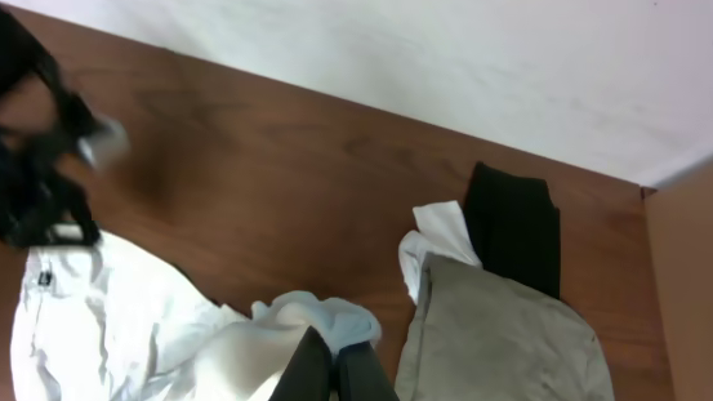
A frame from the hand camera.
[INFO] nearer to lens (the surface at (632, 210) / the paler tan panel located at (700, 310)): the paler tan panel located at (700, 310)
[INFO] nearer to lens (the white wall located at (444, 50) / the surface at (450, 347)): the surface at (450, 347)
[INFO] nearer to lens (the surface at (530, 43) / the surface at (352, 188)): the surface at (530, 43)
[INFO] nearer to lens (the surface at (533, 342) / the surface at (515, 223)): the surface at (533, 342)
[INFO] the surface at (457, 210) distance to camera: 67.3 centimetres
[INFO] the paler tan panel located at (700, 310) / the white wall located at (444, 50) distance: 53.6 centimetres
